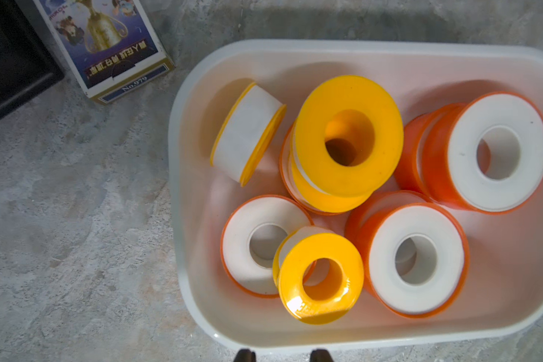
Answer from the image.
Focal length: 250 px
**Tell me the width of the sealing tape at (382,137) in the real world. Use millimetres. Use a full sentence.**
For the sealing tape at (382,137), the width is 65mm.

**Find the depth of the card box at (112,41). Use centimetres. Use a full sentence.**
The camera sees the card box at (112,41) at a depth of 16.8cm.

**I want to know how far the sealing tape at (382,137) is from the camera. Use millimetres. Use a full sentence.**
From the lens, the sealing tape at (382,137) is about 148mm away.

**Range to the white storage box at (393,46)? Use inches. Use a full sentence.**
The estimated depth of the white storage box at (393,46) from the camera is 5.6in.

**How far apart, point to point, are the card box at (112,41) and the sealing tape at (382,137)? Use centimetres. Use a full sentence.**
Measured point to point, the card box at (112,41) and the sealing tape at (382,137) are 18.8cm apart.

